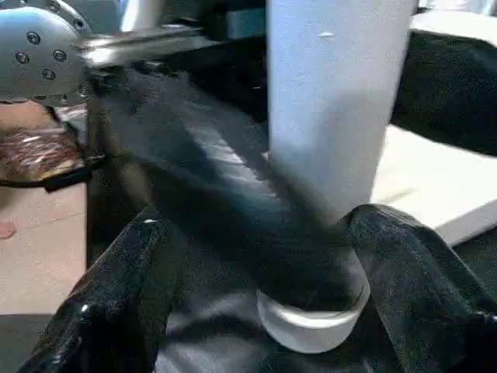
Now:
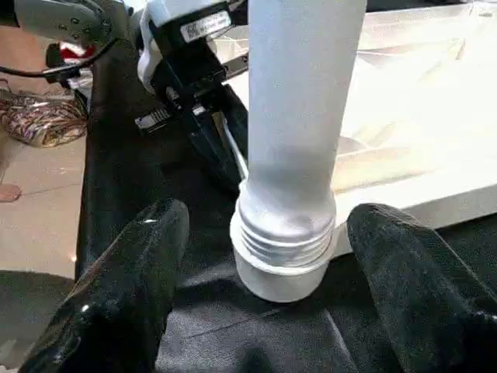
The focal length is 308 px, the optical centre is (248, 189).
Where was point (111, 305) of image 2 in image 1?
on the gripper
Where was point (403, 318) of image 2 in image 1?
on the gripper
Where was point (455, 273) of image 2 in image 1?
on the gripper
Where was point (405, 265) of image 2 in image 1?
on the gripper
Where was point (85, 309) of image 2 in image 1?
on the gripper
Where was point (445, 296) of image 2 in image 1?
on the gripper
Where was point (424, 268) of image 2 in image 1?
on the gripper
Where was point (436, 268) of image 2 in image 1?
on the gripper
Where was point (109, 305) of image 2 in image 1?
on the gripper
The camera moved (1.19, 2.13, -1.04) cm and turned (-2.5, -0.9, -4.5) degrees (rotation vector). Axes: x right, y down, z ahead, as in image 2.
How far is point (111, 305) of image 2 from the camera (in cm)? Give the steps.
Same point in image 1: it moves with the camera, so can't triangulate
Depth by eye ~ 5.8 cm
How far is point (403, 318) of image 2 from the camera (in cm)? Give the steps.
Same point in image 1: it moves with the camera, so can't triangulate
Depth by eye ~ 7.0 cm
